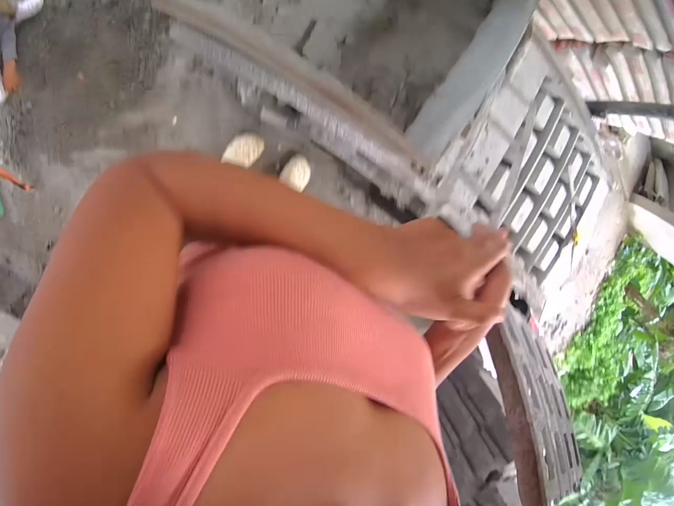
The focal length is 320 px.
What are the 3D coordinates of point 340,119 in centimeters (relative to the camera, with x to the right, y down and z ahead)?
(1.1, -20.0, 45.5)

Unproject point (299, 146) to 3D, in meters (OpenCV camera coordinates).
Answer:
(-0.143, -0.433, 1.242)

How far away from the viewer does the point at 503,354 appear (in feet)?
1.375

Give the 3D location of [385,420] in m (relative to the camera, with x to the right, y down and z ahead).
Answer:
(0.037, 0.113, 0.196)

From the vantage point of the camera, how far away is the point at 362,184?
138.0cm

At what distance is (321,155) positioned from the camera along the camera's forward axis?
4.264ft

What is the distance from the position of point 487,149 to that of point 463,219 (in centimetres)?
15.0

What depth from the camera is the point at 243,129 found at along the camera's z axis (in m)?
1.129

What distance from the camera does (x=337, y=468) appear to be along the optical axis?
144 mm

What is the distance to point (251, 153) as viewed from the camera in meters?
1.155

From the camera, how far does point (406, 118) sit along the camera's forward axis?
48.6 centimetres

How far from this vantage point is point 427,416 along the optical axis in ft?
0.805

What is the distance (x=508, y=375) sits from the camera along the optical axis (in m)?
0.397
